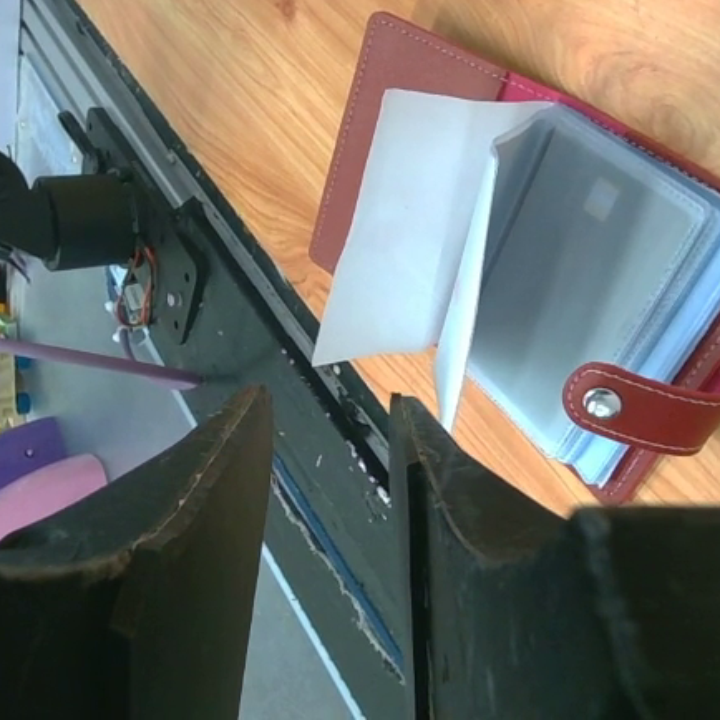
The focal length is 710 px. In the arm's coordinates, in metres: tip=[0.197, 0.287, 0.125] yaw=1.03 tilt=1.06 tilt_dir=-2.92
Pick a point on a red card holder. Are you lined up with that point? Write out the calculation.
Red card holder: pixel (649, 413)
Going straight down, the gripper lands at: (605, 335)
Gap right in the picture ≈ 0.025 m
Gap up in the picture ≈ -0.014 m
Picture right, in the arm's axes = (cos(yaw), sin(yaw)) = (cos(1.03), sin(1.03)) = (0.515, 0.857)
Picture up, in the arm's axes = (-sin(yaw), cos(yaw)) = (-0.857, 0.515)
Move = gap right · picture right + gap up · picture up = 0.025 · (0.515, 0.857) + (-0.014) · (-0.857, 0.515) = (0.025, 0.014) m
New position = tip + move = (0.197, 0.287) + (0.025, 0.014) = (0.222, 0.301) m
Length of the move = √(0.025² + 0.014²) = 0.029 m
Lined up (within 0.02 m)? 0.029 ≥ 0.02, so no
